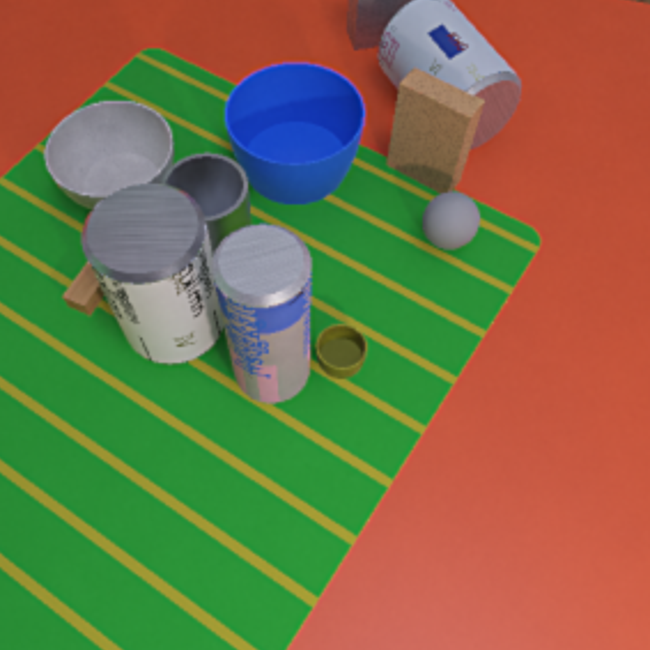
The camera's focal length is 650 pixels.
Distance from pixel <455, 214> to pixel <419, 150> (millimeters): 73 millimeters
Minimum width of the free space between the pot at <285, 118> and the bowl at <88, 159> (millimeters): 42 millimeters
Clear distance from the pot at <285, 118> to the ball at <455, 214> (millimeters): 69 millimeters
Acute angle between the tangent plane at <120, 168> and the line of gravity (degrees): 90°
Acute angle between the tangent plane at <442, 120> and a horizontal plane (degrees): 90°
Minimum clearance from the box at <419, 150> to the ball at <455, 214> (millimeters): 20 millimeters
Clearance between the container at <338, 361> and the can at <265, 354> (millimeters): 6 millimeters
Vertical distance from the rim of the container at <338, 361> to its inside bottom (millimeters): 16 millimeters
